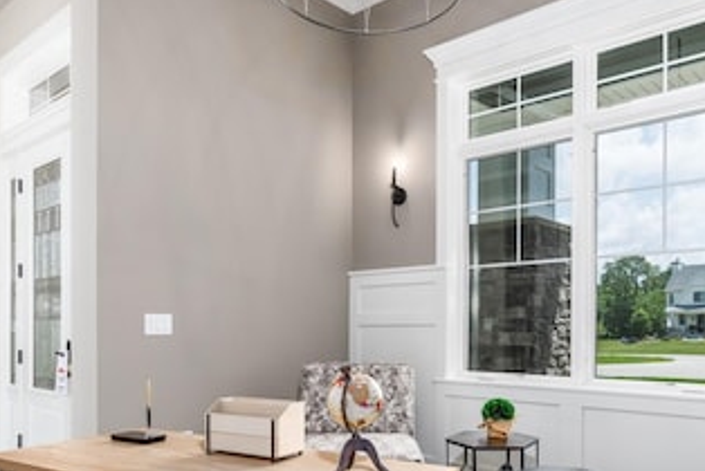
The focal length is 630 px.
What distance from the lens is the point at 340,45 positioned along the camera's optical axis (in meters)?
4.94

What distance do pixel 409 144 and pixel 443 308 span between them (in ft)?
3.92

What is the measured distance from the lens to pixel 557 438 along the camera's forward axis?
3.43 meters

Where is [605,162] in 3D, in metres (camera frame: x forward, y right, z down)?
(3.63, 1.47, -0.40)

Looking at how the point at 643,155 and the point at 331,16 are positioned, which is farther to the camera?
the point at 331,16

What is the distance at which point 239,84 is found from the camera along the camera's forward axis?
418 cm

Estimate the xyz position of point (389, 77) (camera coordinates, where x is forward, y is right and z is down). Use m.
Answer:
(4.72, 0.29, -1.10)

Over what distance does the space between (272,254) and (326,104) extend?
48.9 inches

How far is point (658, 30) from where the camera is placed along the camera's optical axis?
3.49 m

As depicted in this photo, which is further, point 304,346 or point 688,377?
point 304,346

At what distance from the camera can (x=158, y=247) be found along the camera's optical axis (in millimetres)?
3638

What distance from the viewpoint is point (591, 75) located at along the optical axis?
3.71 metres

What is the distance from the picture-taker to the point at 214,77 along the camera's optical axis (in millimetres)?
4045

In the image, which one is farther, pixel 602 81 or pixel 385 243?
pixel 385 243

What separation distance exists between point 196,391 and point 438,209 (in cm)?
194

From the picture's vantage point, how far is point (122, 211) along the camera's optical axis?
349 centimetres

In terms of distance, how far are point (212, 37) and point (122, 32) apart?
0.59 m

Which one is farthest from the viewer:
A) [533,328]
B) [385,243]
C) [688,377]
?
[385,243]

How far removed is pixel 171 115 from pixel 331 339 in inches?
72.3

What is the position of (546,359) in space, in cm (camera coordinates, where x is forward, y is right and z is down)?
(370, 120, 77)

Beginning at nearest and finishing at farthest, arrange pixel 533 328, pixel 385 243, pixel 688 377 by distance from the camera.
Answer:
pixel 688 377
pixel 533 328
pixel 385 243

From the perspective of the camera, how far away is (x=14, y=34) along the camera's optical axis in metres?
5.08

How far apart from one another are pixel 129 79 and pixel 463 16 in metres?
2.14
